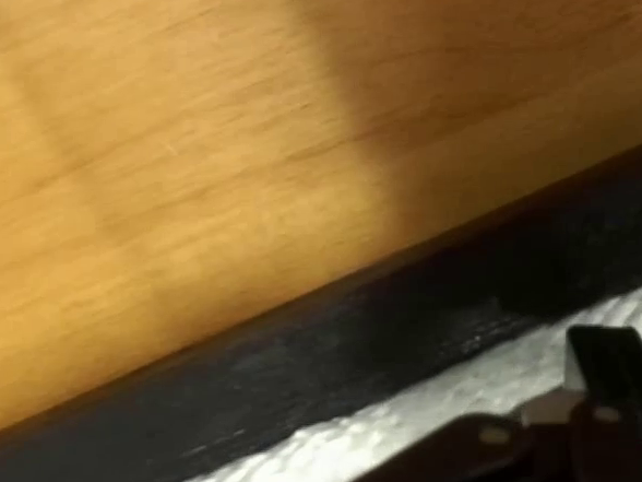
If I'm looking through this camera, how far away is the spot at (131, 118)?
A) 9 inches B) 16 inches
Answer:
A
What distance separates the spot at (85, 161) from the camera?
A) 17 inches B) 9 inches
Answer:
B
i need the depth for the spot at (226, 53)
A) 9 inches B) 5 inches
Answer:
A
